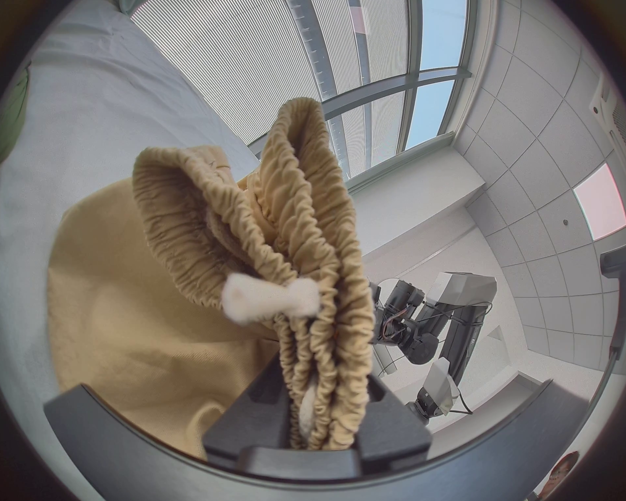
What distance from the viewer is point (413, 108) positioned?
133.1cm

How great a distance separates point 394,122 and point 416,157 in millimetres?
702

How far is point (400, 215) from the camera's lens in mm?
1919

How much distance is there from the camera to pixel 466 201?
217.1 centimetres

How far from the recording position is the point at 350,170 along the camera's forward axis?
1.864 m

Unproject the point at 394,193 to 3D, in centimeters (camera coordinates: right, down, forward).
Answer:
(102.9, -71.7, 195.6)

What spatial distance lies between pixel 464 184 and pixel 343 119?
1.967m

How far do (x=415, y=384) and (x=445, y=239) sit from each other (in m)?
2.355

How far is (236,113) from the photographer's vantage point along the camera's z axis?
35.21 inches

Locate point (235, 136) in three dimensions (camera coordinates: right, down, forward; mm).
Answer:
(-473, -695, 858)

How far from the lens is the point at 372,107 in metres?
1.206

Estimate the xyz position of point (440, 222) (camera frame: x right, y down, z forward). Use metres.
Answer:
(2.121, -0.461, 2.395)

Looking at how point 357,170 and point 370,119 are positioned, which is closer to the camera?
point 370,119

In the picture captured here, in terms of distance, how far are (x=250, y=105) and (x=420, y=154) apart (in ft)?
7.180

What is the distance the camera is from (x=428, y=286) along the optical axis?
2.262 metres

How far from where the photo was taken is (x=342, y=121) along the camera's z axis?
1245mm

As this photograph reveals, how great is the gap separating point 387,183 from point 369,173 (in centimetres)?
30.6

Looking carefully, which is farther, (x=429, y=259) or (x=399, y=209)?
(x=429, y=259)

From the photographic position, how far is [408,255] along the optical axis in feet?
7.988

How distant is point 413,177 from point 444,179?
1.586 feet

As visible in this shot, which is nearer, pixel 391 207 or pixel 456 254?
pixel 391 207

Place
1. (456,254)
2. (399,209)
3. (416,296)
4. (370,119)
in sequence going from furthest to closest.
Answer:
(456,254) → (399,209) → (370,119) → (416,296)

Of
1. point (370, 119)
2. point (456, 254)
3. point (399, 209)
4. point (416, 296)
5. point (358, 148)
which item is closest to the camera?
point (416, 296)
